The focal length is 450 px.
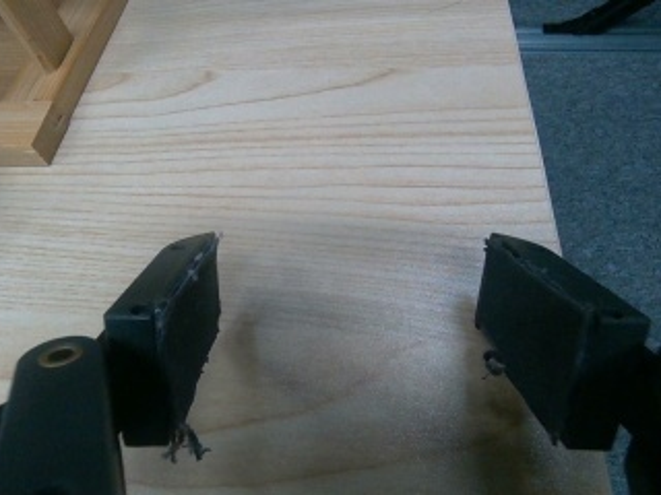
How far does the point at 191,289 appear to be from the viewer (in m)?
0.077

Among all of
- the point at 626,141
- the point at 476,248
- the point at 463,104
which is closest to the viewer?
the point at 476,248

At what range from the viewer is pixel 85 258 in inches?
4.89

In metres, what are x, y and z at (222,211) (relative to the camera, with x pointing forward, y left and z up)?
(0.130, 0.032, 0.011)

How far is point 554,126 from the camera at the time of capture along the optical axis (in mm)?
960

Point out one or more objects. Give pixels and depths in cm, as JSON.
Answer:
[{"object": "rack leg", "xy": [58, 62], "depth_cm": 15.4}]

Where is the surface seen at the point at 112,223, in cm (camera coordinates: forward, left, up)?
(13.0, 6.5, 0.7)

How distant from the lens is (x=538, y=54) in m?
1.075

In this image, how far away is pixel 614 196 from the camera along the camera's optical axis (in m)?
0.868

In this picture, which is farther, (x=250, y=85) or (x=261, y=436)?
(x=250, y=85)

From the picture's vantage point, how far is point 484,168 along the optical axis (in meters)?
0.133

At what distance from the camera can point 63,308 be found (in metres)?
0.117

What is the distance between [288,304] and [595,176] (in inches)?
37.41

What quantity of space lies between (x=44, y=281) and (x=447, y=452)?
4.44 inches

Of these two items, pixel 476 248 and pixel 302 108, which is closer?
pixel 476 248

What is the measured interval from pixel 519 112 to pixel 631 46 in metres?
1.196

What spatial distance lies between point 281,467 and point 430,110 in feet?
0.368

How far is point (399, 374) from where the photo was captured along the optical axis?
4.11 inches
